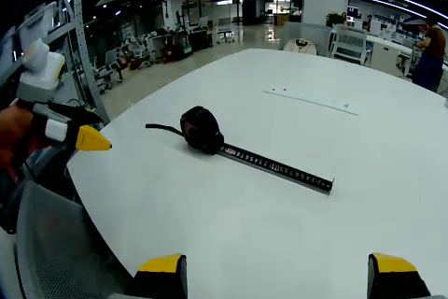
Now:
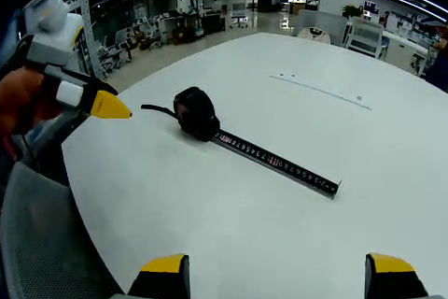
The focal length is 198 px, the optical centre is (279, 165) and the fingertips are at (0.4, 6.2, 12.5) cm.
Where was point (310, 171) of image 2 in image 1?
[307, 173]
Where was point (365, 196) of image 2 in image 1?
[359, 194]
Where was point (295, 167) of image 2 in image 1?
[294, 171]
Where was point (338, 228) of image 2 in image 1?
[336, 224]
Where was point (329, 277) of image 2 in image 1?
[331, 271]
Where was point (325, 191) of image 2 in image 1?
[321, 189]
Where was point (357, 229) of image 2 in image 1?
[353, 224]
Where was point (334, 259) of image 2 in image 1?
[334, 253]
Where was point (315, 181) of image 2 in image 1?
[312, 181]
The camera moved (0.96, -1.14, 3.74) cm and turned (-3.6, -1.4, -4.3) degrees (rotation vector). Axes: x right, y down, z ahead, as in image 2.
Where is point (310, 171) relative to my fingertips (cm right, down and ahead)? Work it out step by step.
In image 1: (307, 173)
Lens distortion: small
Without the rotation = (307, 173) rotated by (3.6, 1.4, 4.3) degrees = (312, 163)
Shift in y = 163 − 171 = -8 px, too small to triangulate
Estimated depth ≈ 30.5 cm
Right of the camera = (x − centre x) × depth / focal length = (310 − 279) × 30.5 / 198 = 4.8 cm
Down from the camera = (y − centre y) × depth / focal length = (171 − 165) × 30.5 / 198 = 0.9 cm
Offset = (right, down, depth) − fingertips = (4.8, 0.9, 30.5) − (0.4, 6.2, 12.5) = (4.4, -5.3, 18.0) cm
Between the fingers? no
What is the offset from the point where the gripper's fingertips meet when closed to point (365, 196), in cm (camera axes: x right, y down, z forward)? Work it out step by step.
In image 1: (359, 194)
Lens distortion: small
Without the rotation = (359, 194) rotated by (3.6, 1.4, 4.3) degrees = (362, 188)
Shift in y = 188 − 196 = -8 px, too small to triangulate
Estimated depth ≈ 28.6 cm
Right of the camera ≈ 13.4 cm
Down from the camera ≈ 4.9 cm
Offset = (right, down, depth) − fingertips = (13.4, 4.9, 28.6) − (0.4, 6.2, 12.5) = (13.0, -1.3, 16.1) cm
Between the fingers? no
